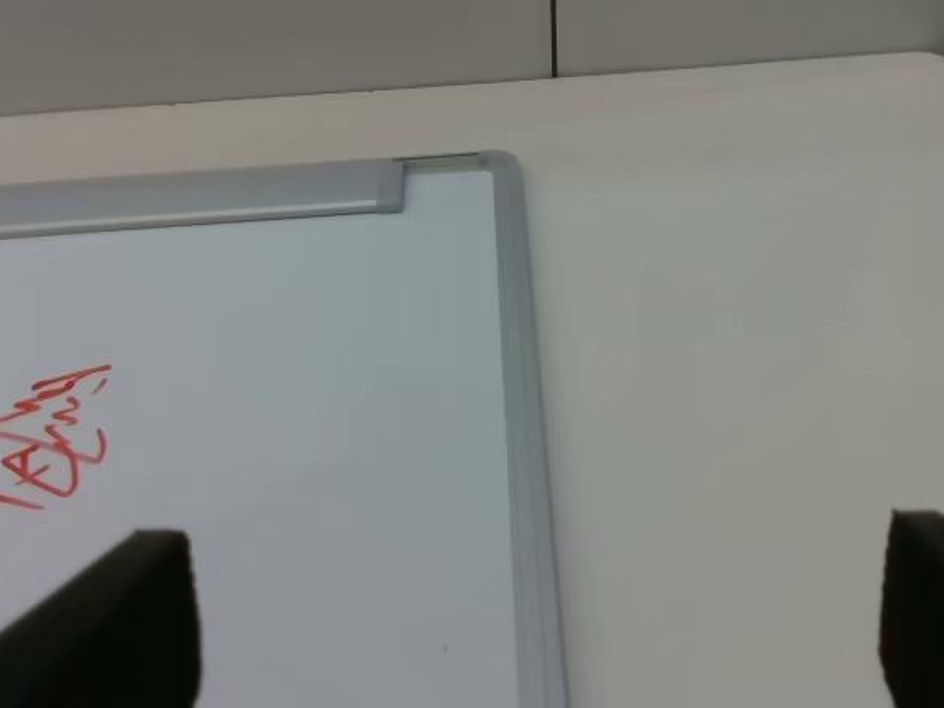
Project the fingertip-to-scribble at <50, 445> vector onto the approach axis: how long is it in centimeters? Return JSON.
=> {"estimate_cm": 32.5}
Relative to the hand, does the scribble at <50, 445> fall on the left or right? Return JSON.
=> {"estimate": "left"}
